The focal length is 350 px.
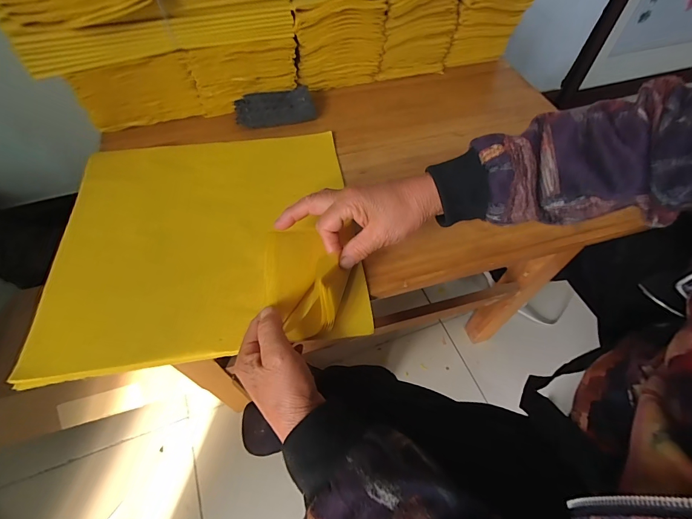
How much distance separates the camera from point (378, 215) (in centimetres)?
31.1

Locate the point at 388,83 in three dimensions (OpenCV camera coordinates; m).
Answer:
(0.069, -0.291, 0.571)

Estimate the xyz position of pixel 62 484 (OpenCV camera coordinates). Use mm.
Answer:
(-535, 423, 651)

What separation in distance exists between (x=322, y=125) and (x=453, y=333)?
22.74 inches

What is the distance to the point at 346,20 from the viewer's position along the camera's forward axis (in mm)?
475

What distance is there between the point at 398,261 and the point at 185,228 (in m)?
0.24

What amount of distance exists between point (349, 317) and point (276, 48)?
1.261 ft

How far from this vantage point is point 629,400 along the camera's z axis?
0.28 m

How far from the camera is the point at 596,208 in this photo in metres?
0.31

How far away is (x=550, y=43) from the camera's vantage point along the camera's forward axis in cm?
111.6

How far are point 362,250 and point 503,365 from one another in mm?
630

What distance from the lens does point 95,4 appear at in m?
0.35

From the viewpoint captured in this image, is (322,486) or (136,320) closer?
(322,486)

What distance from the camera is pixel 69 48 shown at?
397 millimetres

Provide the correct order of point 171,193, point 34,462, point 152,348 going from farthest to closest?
point 34,462, point 171,193, point 152,348

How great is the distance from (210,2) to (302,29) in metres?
0.12

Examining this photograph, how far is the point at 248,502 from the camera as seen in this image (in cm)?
64.4

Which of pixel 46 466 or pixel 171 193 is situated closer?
pixel 171 193

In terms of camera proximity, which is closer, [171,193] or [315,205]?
[315,205]

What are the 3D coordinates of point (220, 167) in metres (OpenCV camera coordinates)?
(-0.162, -0.118, 0.445)

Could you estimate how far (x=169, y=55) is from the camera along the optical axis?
44.0 centimetres

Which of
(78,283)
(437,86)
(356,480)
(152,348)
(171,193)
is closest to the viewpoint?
(356,480)

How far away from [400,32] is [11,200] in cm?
93.4
